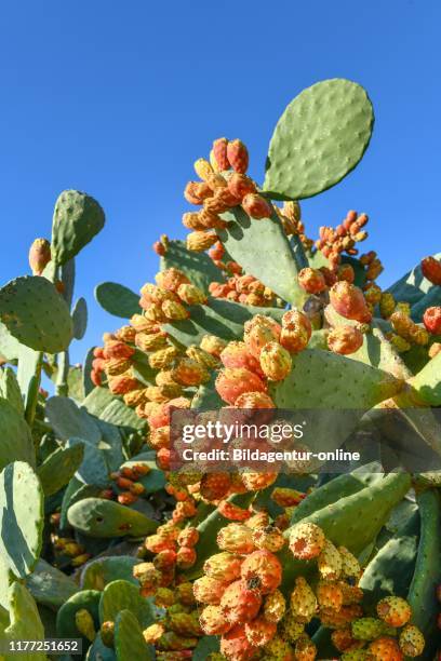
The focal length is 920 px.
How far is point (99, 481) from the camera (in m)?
2.449
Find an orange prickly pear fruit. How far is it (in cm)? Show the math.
Location: (237, 383)
Edges: (215, 386), (263, 381)
Span in pixels = √((263 - 215)² + (386 - 381)²) = 48 px
True span ≈ 7.0 cm
Distance from the camera = focal length × true span / span in pixels = 920 × 7.0 / 48 = 134.2 cm
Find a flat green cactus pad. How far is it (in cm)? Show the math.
Location: (318, 139)
Edges: (274, 198), (359, 85)
Span in pixels = √((359 - 274)² + (198 - 85)²) = 141 px
True span ≈ 30.1 cm
Distance from the camera = focal length × true span / span in pixels = 920 × 30.1 / 141 = 196.4 cm
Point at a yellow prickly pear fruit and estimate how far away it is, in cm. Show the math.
Location: (303, 601)
Edges: (299, 576), (305, 622)
Span in pixels = √((305 - 299)² + (622 - 576)²) = 46 px
True span ≈ 6.4 cm
Distance from the camera = focal length × true span / span in pixels = 920 × 6.4 / 46 = 128.0 cm
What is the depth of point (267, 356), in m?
1.343
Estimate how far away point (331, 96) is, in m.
1.942
